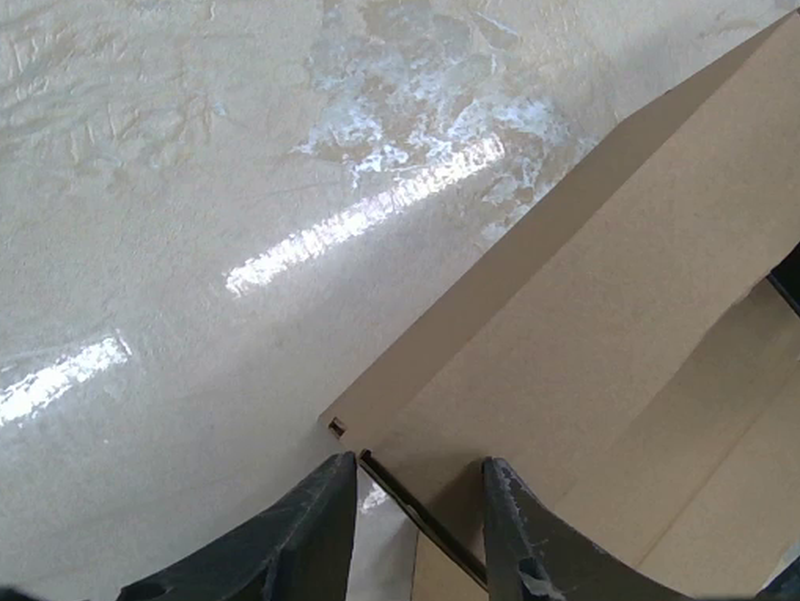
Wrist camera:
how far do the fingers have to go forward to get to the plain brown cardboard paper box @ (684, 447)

7.2 cm

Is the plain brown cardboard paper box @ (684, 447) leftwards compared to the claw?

no

